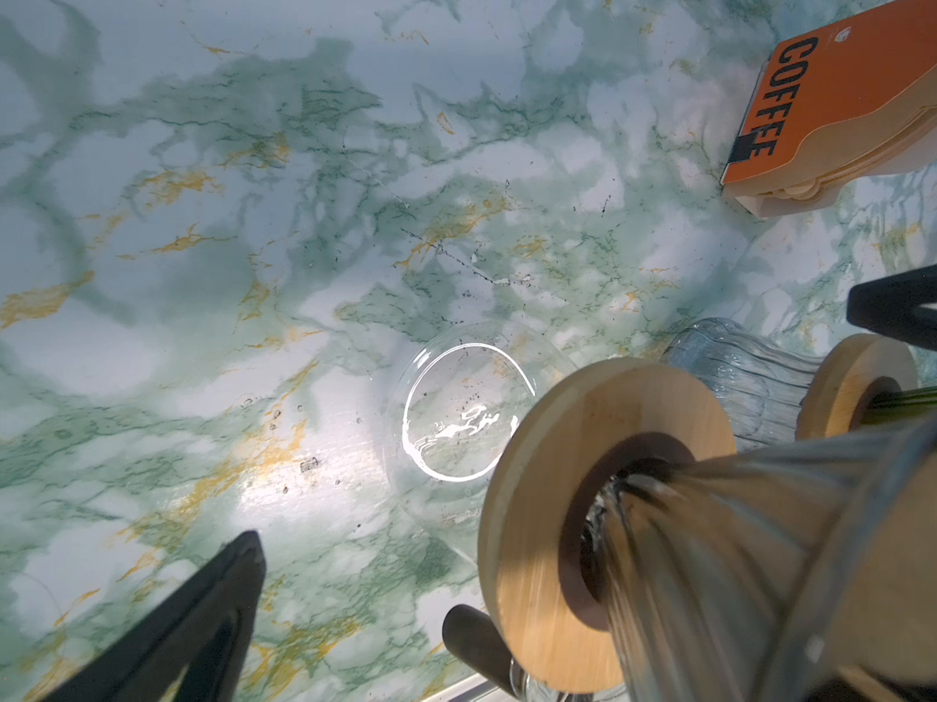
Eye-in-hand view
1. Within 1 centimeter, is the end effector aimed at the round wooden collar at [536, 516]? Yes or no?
no
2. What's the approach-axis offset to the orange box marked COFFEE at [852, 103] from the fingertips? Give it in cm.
Looks like 20.7 centimeters.
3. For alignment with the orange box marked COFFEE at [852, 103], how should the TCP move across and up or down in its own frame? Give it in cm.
It's 24.8 centimeters to the right and 9.3 centimeters up in the gripper's frame.
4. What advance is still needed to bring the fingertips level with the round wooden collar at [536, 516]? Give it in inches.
I'd say 0.5 inches.
